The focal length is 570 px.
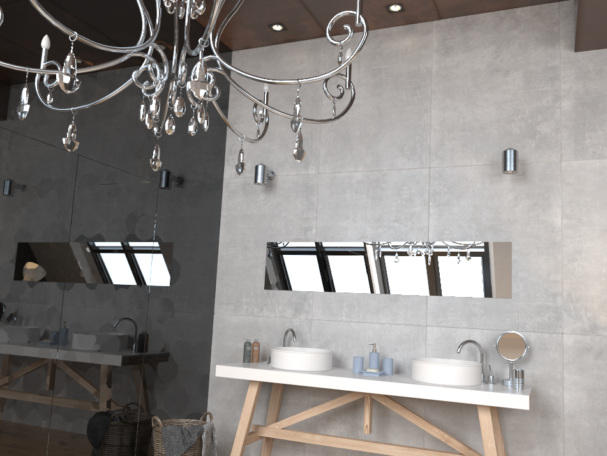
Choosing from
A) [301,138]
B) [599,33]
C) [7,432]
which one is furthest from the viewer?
[599,33]

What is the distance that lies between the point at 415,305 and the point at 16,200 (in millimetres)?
2595

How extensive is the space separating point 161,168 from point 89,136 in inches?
27.3

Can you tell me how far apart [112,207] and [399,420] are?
2.40 metres

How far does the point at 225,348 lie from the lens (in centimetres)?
453

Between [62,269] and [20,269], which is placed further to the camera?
[62,269]

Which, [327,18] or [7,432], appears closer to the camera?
[7,432]

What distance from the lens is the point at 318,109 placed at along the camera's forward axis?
452cm

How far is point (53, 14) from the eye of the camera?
316 cm

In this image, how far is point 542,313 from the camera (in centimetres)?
365

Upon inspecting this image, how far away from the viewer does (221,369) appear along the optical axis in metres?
3.87

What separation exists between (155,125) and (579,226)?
269 cm

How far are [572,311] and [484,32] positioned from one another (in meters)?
2.04

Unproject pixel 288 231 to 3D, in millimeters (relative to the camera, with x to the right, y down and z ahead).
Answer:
(-116, 28, 4463)

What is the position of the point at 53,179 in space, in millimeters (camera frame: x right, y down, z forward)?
(-1382, -267, 3147)

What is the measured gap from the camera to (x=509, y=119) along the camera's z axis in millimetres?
3919

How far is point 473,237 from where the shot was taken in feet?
12.8

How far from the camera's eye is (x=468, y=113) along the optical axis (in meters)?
4.04

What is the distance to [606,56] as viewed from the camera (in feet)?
12.2

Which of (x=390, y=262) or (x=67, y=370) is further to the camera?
(x=390, y=262)

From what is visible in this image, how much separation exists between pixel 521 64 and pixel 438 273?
1568 millimetres

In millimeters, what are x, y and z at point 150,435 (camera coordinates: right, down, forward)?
(-1050, 1420, 3870)

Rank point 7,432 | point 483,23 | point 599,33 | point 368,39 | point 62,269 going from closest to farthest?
point 7,432, point 62,269, point 599,33, point 483,23, point 368,39
